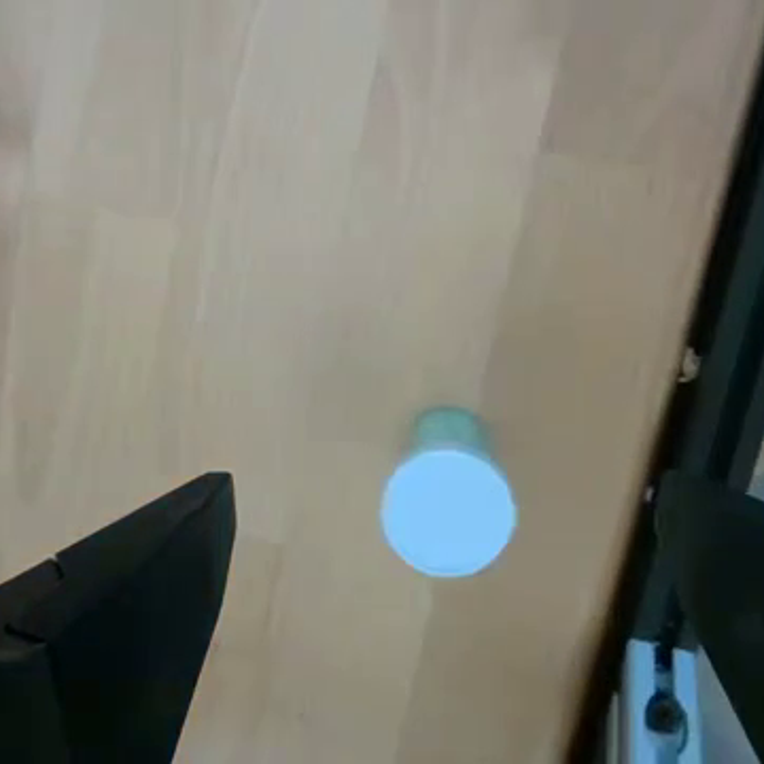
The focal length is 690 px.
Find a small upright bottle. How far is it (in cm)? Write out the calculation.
Pixel: (450, 510)
Edges: (383, 492), (512, 492)
Apparent size = 512 - 383 = 129 px
Physical size ≈ 2.5 cm
Distance = focal length * physical size / apparent size = 690 * 2.5 / 129 = 13.4 cm
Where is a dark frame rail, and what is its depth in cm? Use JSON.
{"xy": [743, 319], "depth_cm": 18.3}
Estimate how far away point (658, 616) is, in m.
0.196
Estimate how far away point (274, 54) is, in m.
0.188
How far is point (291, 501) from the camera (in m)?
0.205
